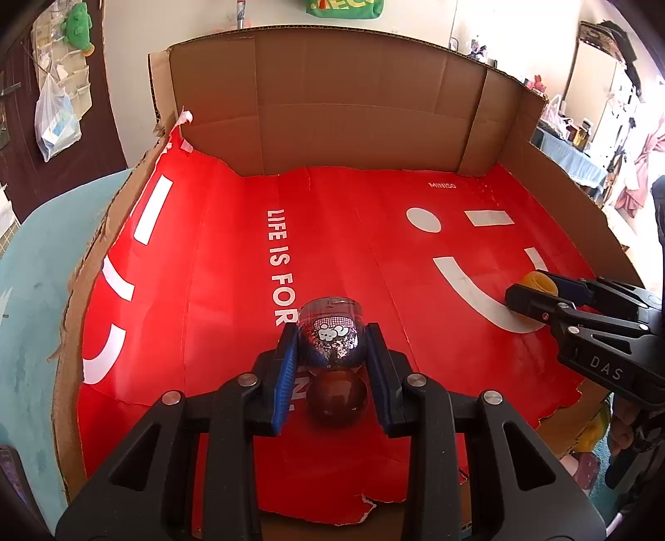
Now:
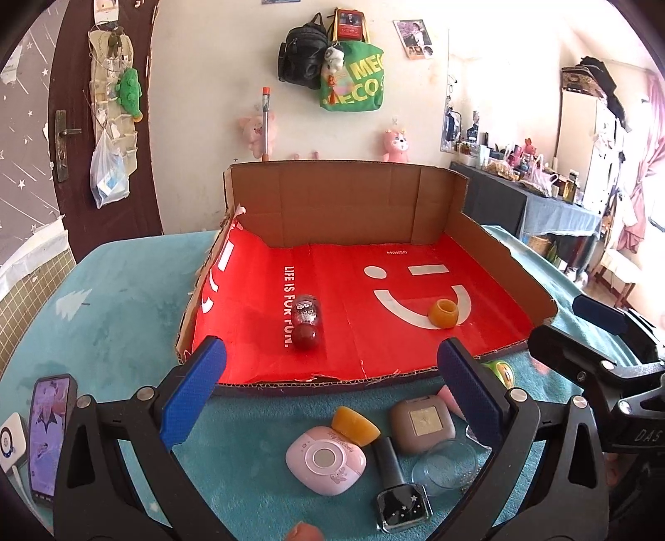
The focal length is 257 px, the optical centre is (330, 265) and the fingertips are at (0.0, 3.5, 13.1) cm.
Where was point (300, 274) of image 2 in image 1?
[296, 224]
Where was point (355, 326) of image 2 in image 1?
[417, 338]
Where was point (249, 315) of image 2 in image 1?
[204, 338]
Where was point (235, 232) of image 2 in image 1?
[176, 157]
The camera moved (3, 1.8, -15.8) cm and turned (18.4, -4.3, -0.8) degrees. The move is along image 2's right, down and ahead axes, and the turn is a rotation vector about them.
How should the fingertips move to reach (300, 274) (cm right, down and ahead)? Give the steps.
Same point in image 1: (296, 224)
Lens distortion: small
With the camera's turn undone = (296, 224) rotated by (-18.4, 4.3, 0.8) degrees = (316, 307)
Disparity in y = 307 - 274 = 33 px
Pixels from centre = 307 - 265 = 42 px
Depth = (focal length * move down - pixels from centre * move ahead) / disparity = (257 * 1.8 - 42 * (-15.8)) / 33 = (462.6 - (-663.6)) / 33 = 1126.2 / 33 = 34.1 cm
Right of the camera = (x - centre x) * depth / focal length = (300 - 330) * 34.1 / 257 = -4.0 cm
Down from the camera = (y - centre y) * depth / focal length = (274 - 265) * 34.1 / 257 = 1.2 cm
Offset = (right, down, depth) - fingertips = (-4.0, 1.2, 34.1) - (0.0, 3.5, 13.1) = (-4.0, -2.3, 21.0) cm
Would closing now pinch that exact spot? no
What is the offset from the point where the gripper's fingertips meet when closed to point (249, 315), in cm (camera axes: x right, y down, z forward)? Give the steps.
Same point in image 1: (204, 338)
Lens distortion: large, but it has little effect on this depth
With the camera's turn undone = (204, 338) rotated by (-18.4, 4.3, 0.8) degrees = (208, 433)
Disparity in y = 433 - 315 = 118 px
Pixels from centre = 433 - 265 = 168 px
Depth = (focal length * move down - pixels from centre * move ahead) / disparity = (257 * 1.8 - 168 * (-15.8)) / 118 = (462.6 - (-2654.4)) / 118 = 3117 / 118 = 26.4 cm
Right of the camera ~ -8.7 cm
Down from the camera ~ 5.3 cm
Offset = (right, down, depth) - fingertips = (-8.7, 5.3, 26.4) - (0.0, 3.5, 13.1) = (-8.7, 1.8, 13.3) cm
Would closing now pinch that exact spot? no
